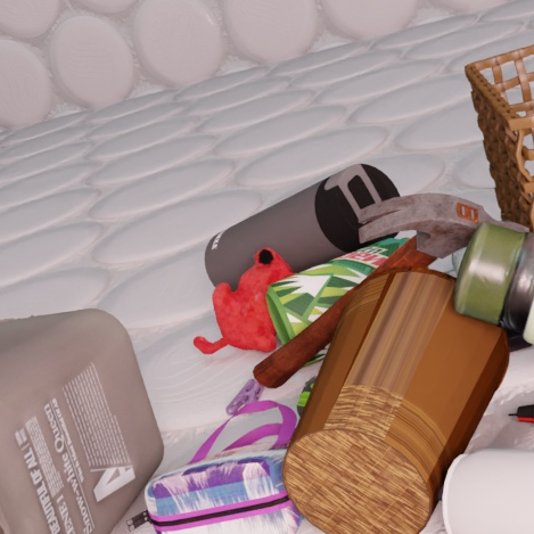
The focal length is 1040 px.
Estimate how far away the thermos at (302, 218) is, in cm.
109.7
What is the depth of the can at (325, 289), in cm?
97.9
